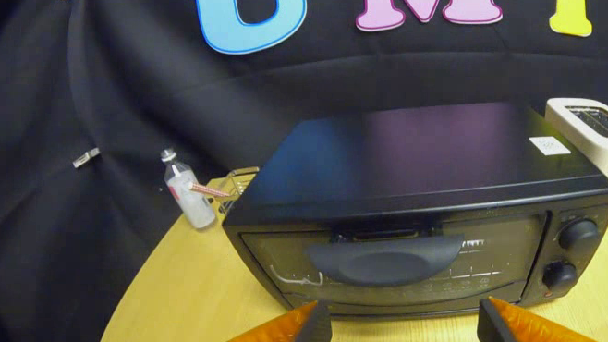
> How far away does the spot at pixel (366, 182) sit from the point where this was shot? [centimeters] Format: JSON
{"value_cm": 23.4}
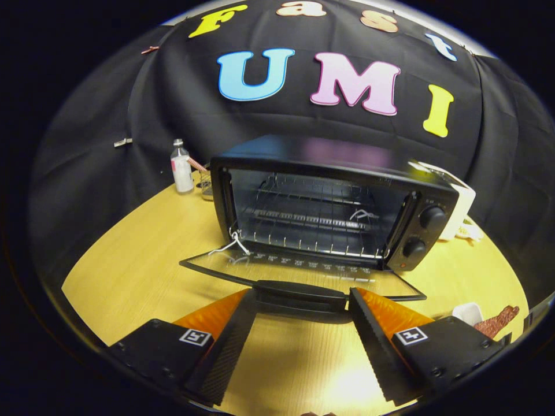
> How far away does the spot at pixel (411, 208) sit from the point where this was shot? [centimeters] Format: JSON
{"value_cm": 19.6}
